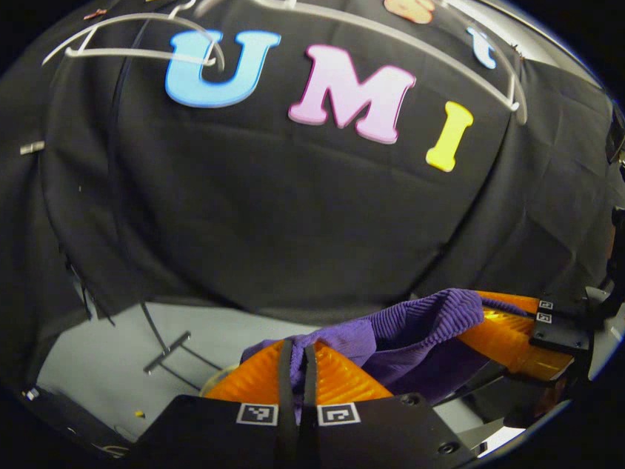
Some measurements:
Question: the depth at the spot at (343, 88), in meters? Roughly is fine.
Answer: 0.54 m

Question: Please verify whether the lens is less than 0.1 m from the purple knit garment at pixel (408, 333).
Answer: no

